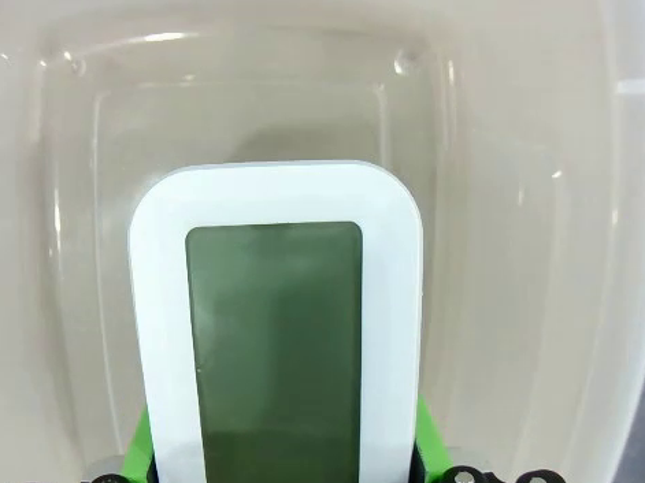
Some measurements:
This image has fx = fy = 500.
### Does the camera see pixel [370, 138] at a greater distance than the bare clock seen at [275, 378]? Answer yes or no.
Yes.

### Guess how far pixel [251, 324] is from the lens. Tell me briefly.
Close to 4.1 inches.

### Find the distance between pixel [166, 275] and the camera. Tell me briefly.
4.0 inches, roughly.

### distance camera pixel [396, 423]
Tell me briefly.
Around 4.3 inches.

### Checking: how far is pixel [281, 245] from my camera right now? Tell me briefly.
Estimated at 4.0 inches.

